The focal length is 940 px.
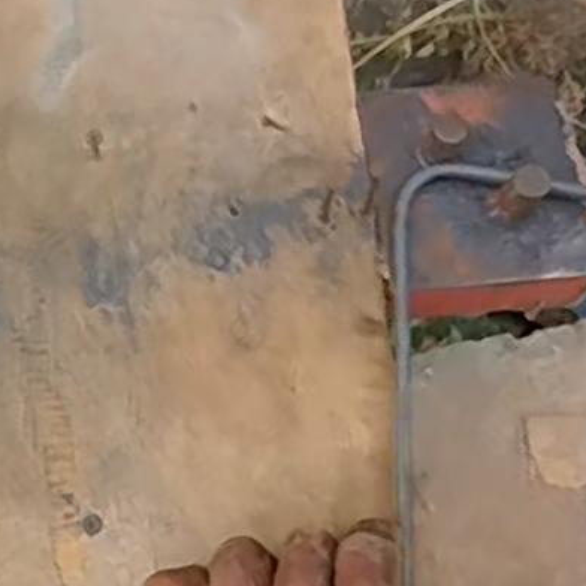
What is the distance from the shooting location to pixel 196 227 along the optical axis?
421mm

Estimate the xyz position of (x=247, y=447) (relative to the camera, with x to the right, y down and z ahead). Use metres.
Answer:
(-0.019, 0.063, 0.394)

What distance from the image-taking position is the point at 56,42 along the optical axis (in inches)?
17.31

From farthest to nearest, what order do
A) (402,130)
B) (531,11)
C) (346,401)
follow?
(531,11) > (402,130) > (346,401)

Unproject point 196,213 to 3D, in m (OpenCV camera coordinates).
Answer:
(-0.044, -0.036, 0.423)

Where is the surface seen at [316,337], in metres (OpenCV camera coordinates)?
(0.009, 0.019, 0.411)

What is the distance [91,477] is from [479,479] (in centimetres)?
110.2

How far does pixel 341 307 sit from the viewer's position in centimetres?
41.5

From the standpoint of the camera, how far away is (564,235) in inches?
16.96

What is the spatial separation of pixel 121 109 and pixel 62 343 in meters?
0.115

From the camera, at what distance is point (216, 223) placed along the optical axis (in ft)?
1.387

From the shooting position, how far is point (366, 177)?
43.6 cm

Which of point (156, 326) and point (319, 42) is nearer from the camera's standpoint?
point (156, 326)

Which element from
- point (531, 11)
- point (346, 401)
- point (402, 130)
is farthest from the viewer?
point (531, 11)

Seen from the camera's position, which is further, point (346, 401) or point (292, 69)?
point (292, 69)

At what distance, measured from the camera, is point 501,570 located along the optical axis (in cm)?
137.6

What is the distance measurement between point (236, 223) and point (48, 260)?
8.6 centimetres

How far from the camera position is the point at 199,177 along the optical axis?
1.403 feet

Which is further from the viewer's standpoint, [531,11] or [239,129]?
[531,11]

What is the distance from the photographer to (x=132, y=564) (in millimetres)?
377

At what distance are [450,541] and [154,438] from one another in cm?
107.1

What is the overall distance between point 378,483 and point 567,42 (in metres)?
1.422

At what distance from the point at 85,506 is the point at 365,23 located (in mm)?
1428
